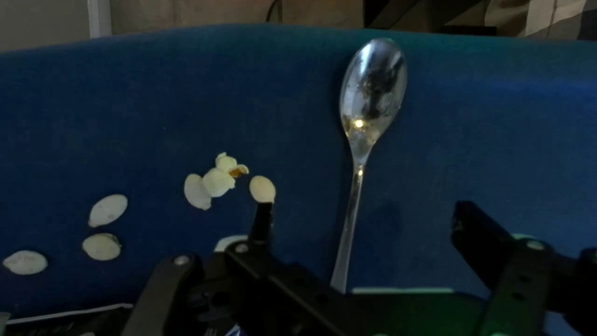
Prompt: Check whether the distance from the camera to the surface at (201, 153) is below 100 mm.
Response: nope

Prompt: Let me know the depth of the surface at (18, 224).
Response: 183 mm

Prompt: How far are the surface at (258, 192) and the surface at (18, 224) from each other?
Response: 129 mm

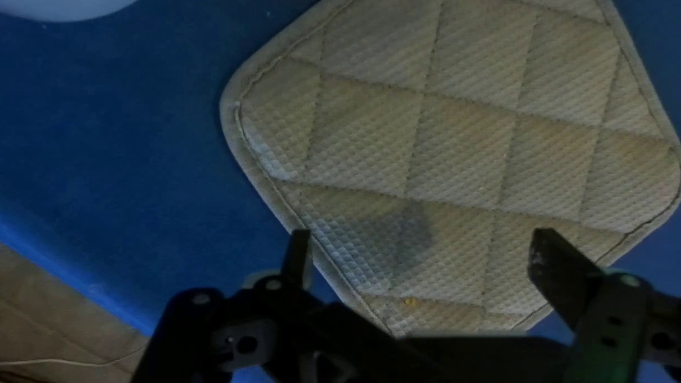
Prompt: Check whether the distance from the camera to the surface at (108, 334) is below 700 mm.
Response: nope

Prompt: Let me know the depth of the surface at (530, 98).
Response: 206 mm

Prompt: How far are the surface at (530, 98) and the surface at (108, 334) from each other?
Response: 1251 mm

